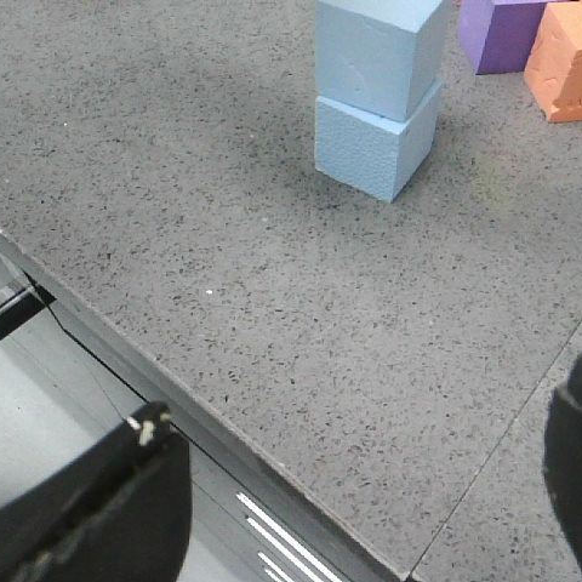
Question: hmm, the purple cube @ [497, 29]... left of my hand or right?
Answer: right

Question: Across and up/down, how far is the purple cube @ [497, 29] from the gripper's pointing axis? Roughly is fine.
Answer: 11 cm to the right / 9 cm up

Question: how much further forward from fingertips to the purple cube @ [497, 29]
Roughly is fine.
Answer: 39 cm

